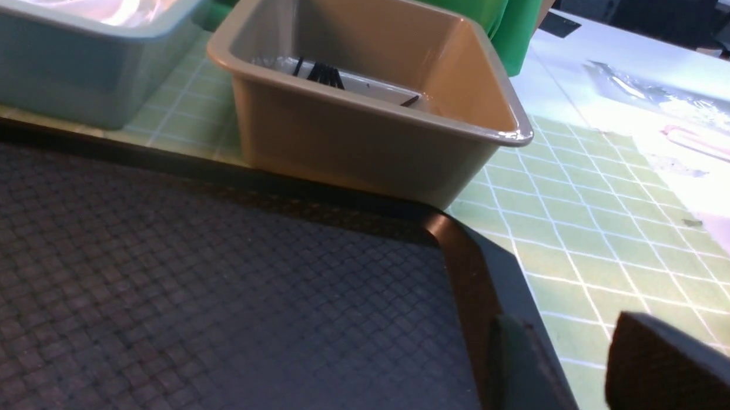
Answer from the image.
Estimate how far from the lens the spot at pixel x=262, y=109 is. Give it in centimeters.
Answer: 37.3 centimetres
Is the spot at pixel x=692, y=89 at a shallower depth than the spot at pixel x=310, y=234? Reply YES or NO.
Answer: NO
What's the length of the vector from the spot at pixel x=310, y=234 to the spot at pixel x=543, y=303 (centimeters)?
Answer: 17.4 centimetres
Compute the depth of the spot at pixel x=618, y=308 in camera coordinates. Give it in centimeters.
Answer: 39.5 centimetres
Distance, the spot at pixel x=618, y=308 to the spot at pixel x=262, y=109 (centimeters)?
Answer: 29.8 centimetres
